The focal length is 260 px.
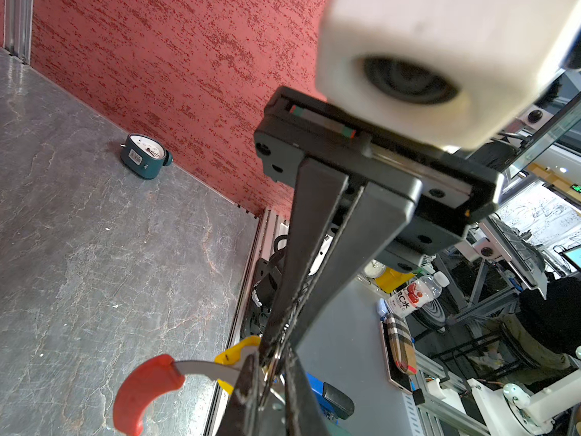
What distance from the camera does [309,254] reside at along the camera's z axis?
0.340 feet

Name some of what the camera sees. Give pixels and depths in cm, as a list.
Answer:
- teal clock (145,155): 53.4 cm
- yellow key (237,351): 13.9 cm

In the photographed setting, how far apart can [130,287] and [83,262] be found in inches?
3.07

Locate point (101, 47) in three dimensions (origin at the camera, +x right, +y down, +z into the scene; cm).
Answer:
(-46.3, -38.8, 59.8)

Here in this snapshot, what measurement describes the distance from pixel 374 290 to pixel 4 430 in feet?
2.88

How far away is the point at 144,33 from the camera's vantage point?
1.904ft

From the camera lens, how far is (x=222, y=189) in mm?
789

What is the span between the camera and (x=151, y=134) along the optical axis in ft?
2.32

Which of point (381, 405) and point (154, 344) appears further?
point (381, 405)

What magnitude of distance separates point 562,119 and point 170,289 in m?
0.74

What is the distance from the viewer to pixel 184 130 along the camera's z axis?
69.6 centimetres

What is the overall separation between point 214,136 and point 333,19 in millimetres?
709

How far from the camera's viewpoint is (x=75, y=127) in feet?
1.75

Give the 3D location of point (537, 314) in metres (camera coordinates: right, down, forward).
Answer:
(1.924, 0.706, 2.157)

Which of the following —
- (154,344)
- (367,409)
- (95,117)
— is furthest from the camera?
(95,117)

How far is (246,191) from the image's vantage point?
78.8cm

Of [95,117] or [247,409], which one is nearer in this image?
[247,409]

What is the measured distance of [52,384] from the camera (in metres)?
0.28
